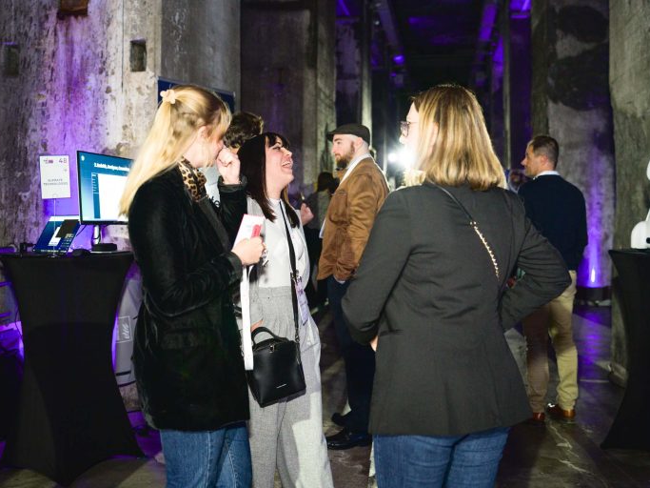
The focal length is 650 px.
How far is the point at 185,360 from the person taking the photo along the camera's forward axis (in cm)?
173

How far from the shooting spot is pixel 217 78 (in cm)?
524

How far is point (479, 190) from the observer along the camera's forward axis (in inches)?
62.6

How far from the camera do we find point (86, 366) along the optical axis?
10.7ft

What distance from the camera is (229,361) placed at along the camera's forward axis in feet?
5.94

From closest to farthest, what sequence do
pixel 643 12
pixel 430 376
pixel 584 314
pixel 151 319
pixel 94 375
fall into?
pixel 430 376, pixel 151 319, pixel 94 375, pixel 643 12, pixel 584 314

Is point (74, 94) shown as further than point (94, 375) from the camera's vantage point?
Yes

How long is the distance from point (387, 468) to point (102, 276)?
2113 mm

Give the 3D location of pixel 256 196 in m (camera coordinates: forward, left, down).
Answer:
(2.50, 0.26, -0.18)

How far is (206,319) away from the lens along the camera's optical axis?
5.83ft

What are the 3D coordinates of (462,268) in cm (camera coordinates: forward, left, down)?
(151, -32, 6)

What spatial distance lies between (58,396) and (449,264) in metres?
2.42

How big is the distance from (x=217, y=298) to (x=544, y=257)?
2.93 feet

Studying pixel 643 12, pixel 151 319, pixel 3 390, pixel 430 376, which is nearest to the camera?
pixel 430 376

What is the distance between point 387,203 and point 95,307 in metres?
2.17

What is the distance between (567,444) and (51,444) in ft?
9.28

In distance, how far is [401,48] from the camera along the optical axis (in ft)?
74.2

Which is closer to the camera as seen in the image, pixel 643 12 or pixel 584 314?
pixel 643 12

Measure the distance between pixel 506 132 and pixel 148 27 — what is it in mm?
12076

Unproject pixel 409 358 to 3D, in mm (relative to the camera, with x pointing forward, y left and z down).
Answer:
(1484, -192, 260)

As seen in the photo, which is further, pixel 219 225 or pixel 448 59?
pixel 448 59

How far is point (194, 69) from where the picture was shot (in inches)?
189

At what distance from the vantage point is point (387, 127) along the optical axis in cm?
2535
